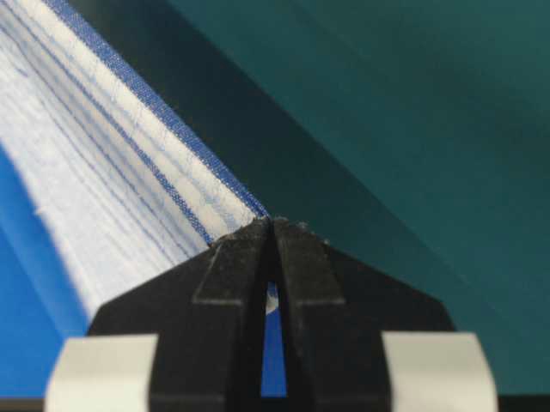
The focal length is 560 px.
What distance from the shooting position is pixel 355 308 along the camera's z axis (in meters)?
0.086

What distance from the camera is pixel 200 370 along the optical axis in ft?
0.251

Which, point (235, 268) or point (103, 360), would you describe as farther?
point (235, 268)

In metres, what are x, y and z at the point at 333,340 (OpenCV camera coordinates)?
(0.009, 0.018, 0.079)

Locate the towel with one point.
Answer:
(113, 172)

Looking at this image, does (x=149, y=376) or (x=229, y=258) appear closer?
(x=149, y=376)

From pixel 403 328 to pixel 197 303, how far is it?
0.032m

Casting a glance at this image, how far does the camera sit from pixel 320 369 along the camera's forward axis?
0.077 meters

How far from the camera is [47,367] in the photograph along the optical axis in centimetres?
38.8

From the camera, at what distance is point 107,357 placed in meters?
0.076

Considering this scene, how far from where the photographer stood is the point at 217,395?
0.236ft

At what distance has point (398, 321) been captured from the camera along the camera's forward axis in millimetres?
82

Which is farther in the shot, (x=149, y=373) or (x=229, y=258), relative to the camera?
(x=229, y=258)

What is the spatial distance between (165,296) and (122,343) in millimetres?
14

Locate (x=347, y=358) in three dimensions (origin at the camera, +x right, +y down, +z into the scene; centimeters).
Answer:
(1.1, 2.0, 7.8)

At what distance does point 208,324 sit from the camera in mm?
81
